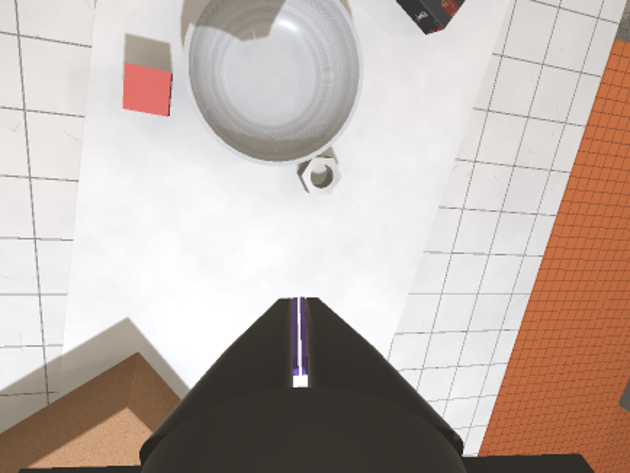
In terms of depth, which comes first from the camera: the nut at pixel (327, 182) or the block at pixel (147, 90)? Use a full sentence. Of the nut at pixel (327, 182) and the block at pixel (147, 90), the one in front from the camera's view is the block.
Compute the depth of the bowl at pixel (273, 66) in camera coordinates. Use a full sentence. In camera coordinates, the bowl at pixel (273, 66) has a depth of 25.3 cm.
How much distance separates the camera from the surface at (279, 119)? Use a full sentence. The surface at (279, 119) lies at roughly 26.5 cm from the camera.
Tell me the distance from the viewpoint to the surface at (317, 189). Use a full sentence. By my estimate, the surface at (317, 189) is 27.8 cm from the camera.
what depth is the surface at (128, 341) at
Use a full sentence. From the viewpoint of this photo, the surface at (128, 341) is 28.4 cm away.
